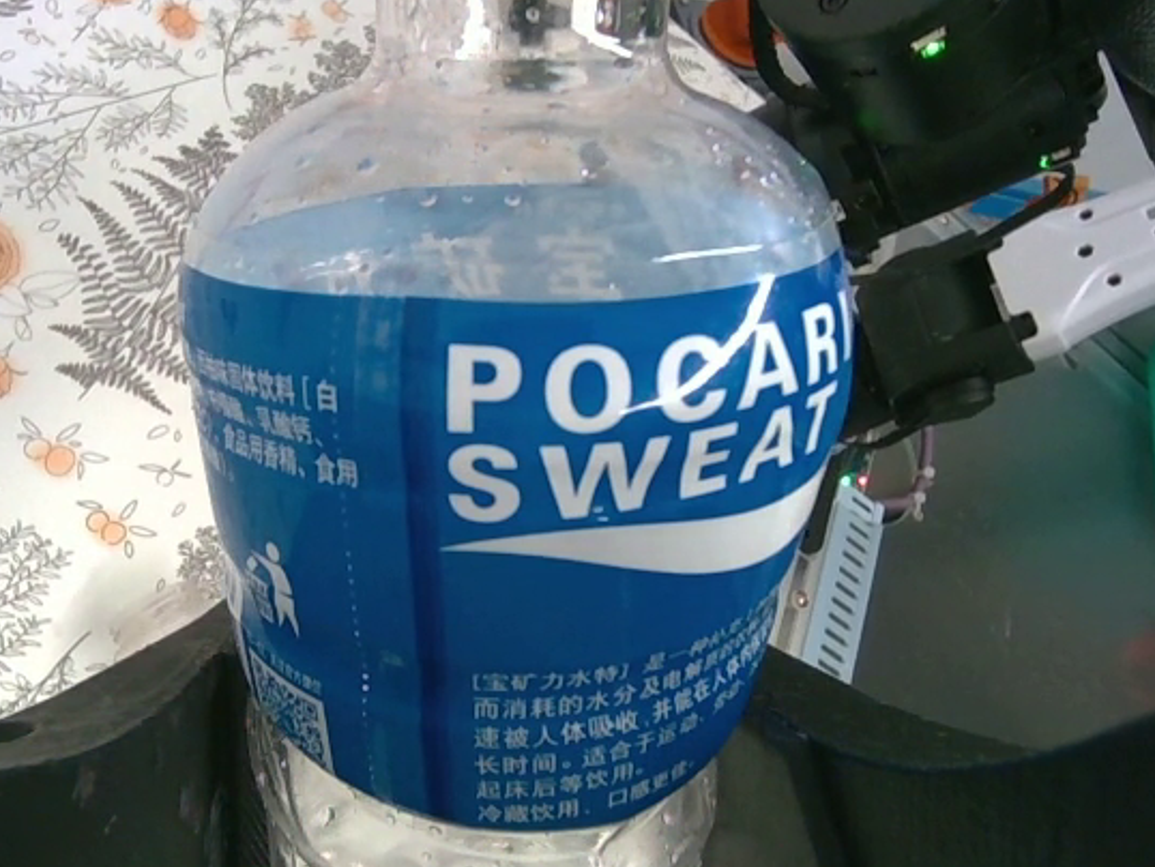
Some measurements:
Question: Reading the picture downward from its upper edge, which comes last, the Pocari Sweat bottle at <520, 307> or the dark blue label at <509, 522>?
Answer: the dark blue label

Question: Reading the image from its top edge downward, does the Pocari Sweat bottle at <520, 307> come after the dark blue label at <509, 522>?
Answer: no

